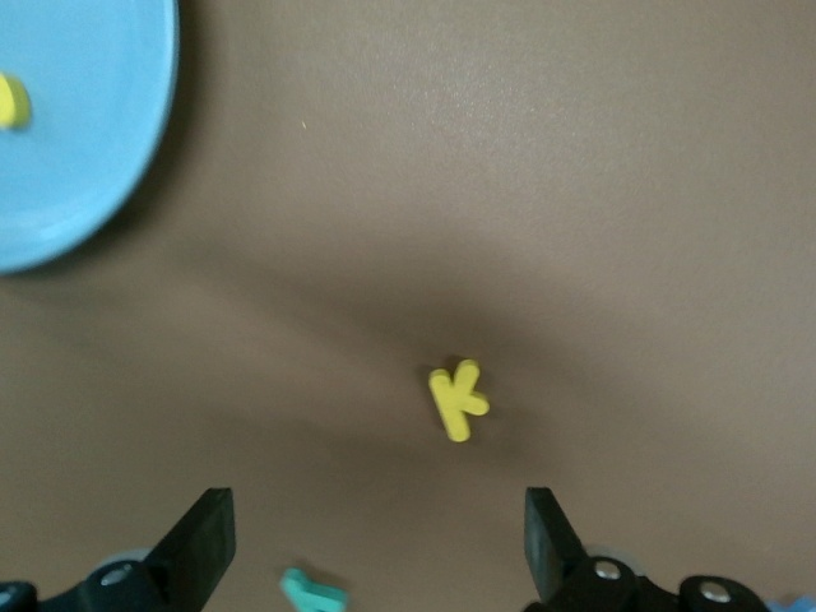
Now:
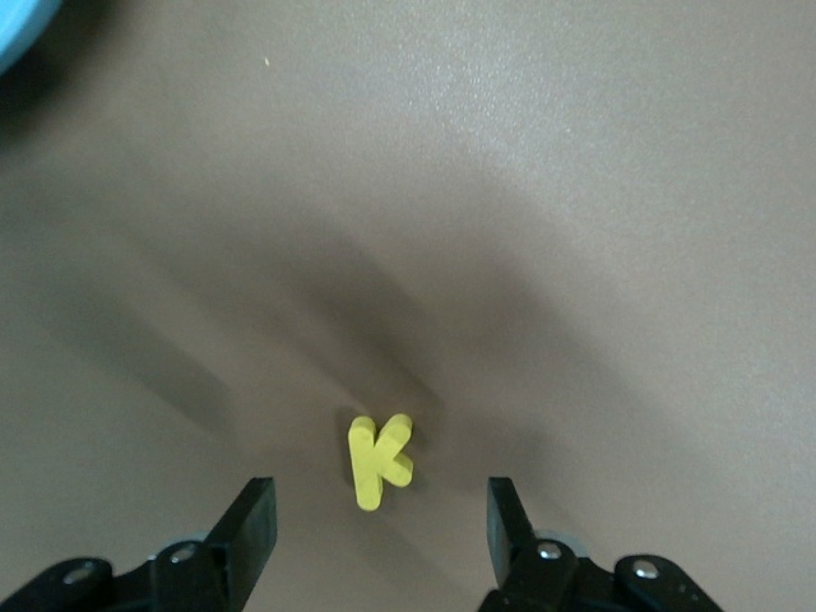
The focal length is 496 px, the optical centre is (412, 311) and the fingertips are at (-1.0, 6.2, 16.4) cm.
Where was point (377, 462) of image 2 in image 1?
[458, 399]
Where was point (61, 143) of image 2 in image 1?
[173, 226]
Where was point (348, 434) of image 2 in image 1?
[429, 383]
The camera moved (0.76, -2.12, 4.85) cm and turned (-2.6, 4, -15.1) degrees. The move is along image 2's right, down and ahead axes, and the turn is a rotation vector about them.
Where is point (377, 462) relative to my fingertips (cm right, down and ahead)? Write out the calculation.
Match in image 1: (458, 399)
Lens distortion: small
Without the rotation = (458, 399) rotated by (2.6, -4, 15.1) degrees = (402, 380)
Disparity in y = 380 - 462 = -82 px
Pixels from centre = 380 - 311 = 69 px
Depth = (focal length · move down - pixels from centre · move ahead) / disparity = (496 · (-2.12) - 69 · 4.85) / (-82) = (-1051.52 - 334.65) / (-82) = -1386.17 / (-82) = 16.9 cm
Right of the camera = (x - centre x) · depth / focal length = (377 - 412) · 16.9 / 496 = -1.2 cm
Down from the camera = (y - centre y) · depth / focal length = (462 - 311) · 16.9 / 496 = 5.1 cm
Offset = (right, down, depth) - fingertips = (-1.2, 5.1, 16.9) - (-1.0, 6.2, 16.4) = (-0.2, -1.1, 0.5) cm
If I closed now, would that point be between the fingertips? maybe
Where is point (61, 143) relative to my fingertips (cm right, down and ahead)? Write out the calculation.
Match in image 1: (173, 226)
Lens distortion: small
Without the rotation = (173, 226) rotated by (2.6, -4, 15.1) degrees = (161, 132)
Disparity in x = 161 - 61 = 100 px
Pixels from centre = 161 - 412 = -251 px
Depth = (focal length · move right - pixels from centre · move ahead) / disparity = (496 · 0.76 - (-251) · 4.85) / 100 = (376.96 - (-1217.35)) / 100 = 1594.31 / 100 = 15.9 cm
Right of the camera = (x - centre x) · depth / focal length = (61 - 412) · 15.9 / 496 = -11.3 cm
Down from the camera = (y - centre y) · depth / focal length = (143 - 311) · 15.9 / 496 = -5.4 cm
Offset = (right, down, depth) - fingertips = (-11.3, -5.4, 15.9) - (-1.0, 6.2, 16.4) = (-10.3, -11.6, -0.5) cm
If I closed now, would that point be between the fingertips? no
